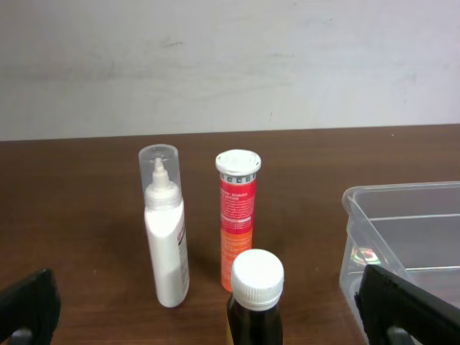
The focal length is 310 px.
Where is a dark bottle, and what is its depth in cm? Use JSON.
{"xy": [254, 319], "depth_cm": 17.8}
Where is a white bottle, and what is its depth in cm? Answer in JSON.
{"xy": [165, 224], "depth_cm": 23.9}
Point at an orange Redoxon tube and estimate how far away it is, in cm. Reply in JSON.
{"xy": [237, 162], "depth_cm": 23.6}
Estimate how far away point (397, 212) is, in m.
0.274
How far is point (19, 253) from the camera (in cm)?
35.1
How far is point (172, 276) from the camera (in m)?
0.262
